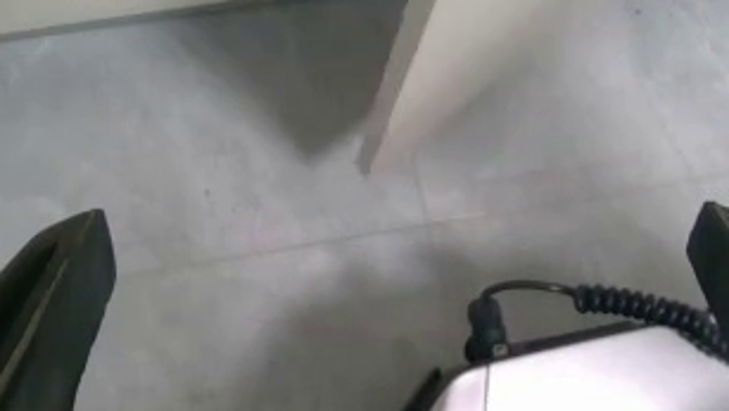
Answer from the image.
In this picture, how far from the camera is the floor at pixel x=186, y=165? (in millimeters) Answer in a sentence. The estimated depth of the floor at pixel x=186, y=165 from the camera is 812 millimetres.
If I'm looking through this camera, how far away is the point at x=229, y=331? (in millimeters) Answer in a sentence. The point at x=229, y=331 is at a depth of 776 millimetres.
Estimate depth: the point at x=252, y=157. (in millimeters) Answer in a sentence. Seen from the camera, the point at x=252, y=157 lies at a depth of 822 millimetres.
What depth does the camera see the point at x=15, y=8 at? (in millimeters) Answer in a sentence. The camera's distance to the point at x=15, y=8 comes out to 721 millimetres.
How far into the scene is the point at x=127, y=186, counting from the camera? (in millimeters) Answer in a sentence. The point at x=127, y=186 sits 800 millimetres from the camera.
